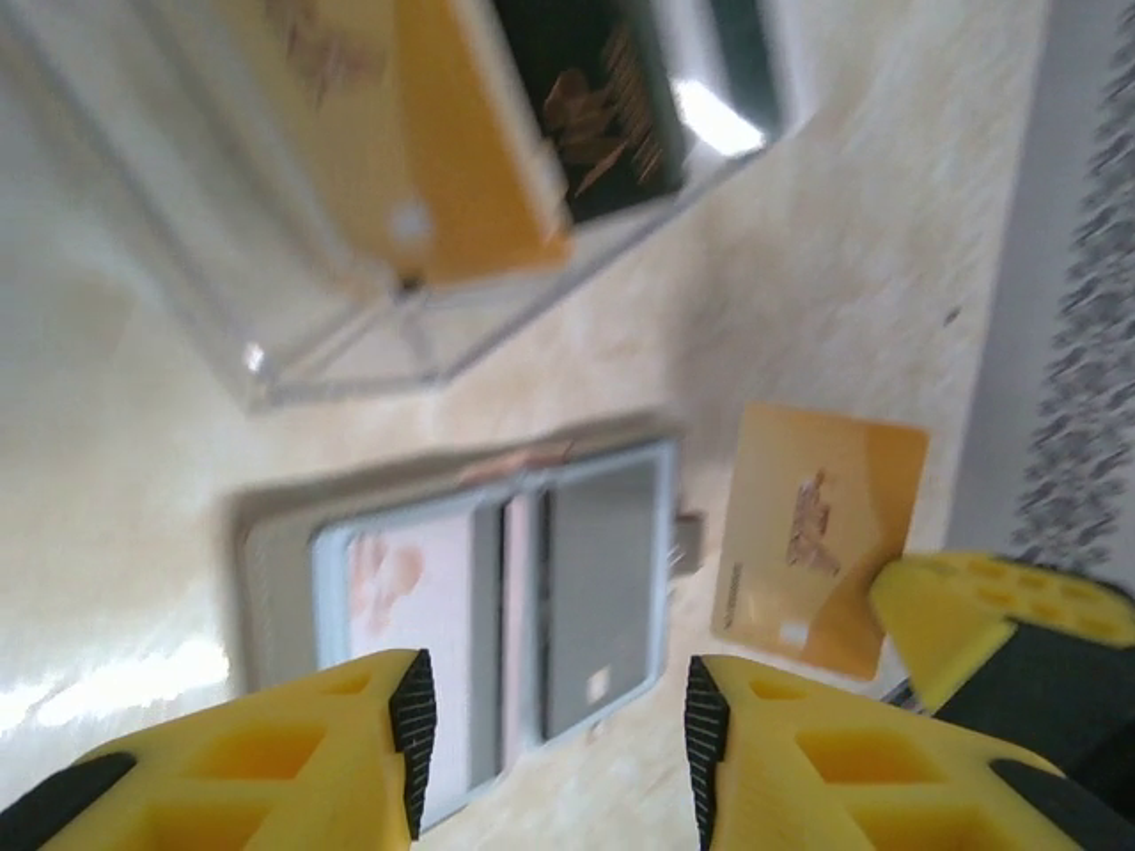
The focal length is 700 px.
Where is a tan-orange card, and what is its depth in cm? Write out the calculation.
Pixel: (825, 483)
Edge pixels: (783, 655), (839, 415)
Span in pixels = sqrt((839 - 783)^2 + (655 - 415)^2) = 246 px
True span: about 8.3 cm
Depth = focal length * true span / span in pixels = 700 * 8.3 / 246 = 23.6 cm
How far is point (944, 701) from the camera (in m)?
0.189
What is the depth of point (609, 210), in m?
0.140
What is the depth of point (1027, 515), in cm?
62.6
